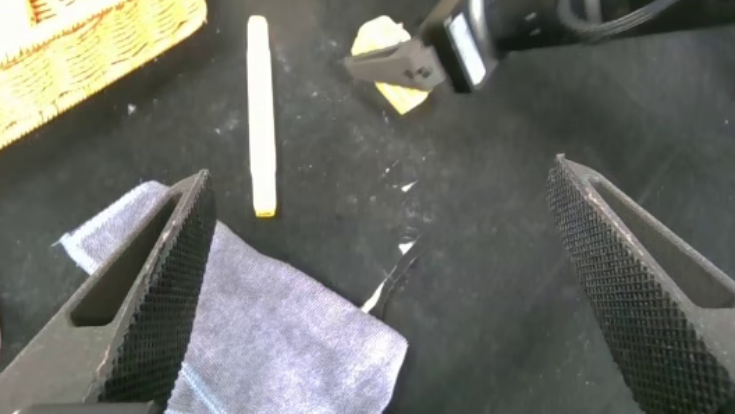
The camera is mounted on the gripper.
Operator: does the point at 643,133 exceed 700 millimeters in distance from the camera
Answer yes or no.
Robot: No
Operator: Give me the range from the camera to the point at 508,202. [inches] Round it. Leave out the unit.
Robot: 14
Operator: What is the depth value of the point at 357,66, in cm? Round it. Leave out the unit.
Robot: 31
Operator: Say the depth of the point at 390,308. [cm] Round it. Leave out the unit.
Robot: 29
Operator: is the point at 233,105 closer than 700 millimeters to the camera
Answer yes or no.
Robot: Yes
